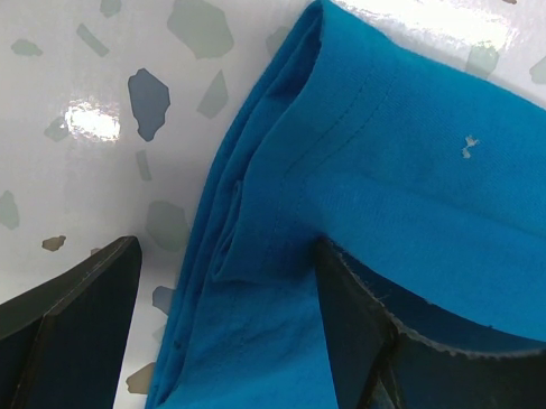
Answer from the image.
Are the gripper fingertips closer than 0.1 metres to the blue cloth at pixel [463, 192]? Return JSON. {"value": true}
